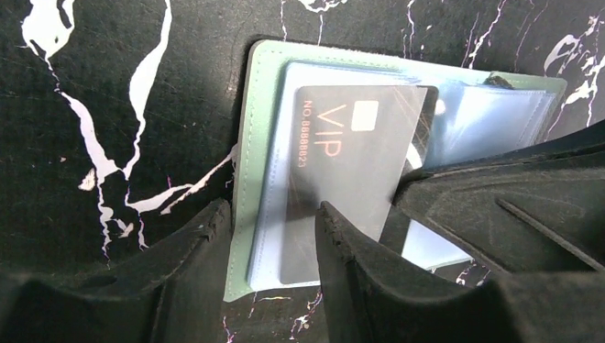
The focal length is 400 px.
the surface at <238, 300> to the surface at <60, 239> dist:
8.1 cm
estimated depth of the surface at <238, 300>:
17.7 cm
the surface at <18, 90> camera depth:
10.0 cm
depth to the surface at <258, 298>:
18.2 cm
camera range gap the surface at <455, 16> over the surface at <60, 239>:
3.2 cm
